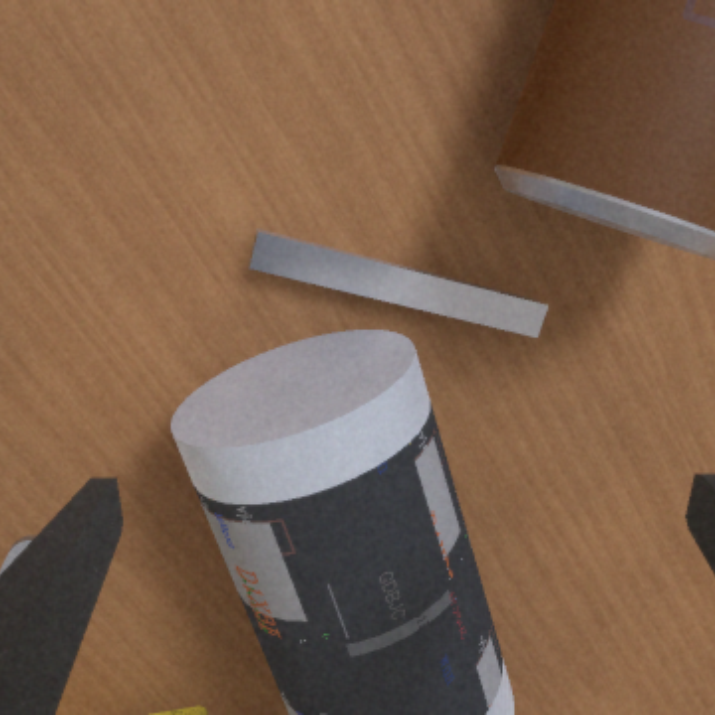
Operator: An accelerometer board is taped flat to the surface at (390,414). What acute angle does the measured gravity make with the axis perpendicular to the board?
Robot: 36°
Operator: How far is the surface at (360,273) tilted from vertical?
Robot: 90°
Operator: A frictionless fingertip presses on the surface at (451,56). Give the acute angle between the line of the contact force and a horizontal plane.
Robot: 90°
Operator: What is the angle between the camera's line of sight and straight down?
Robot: 20°
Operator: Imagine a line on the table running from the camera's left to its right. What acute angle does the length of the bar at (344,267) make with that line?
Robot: 16°
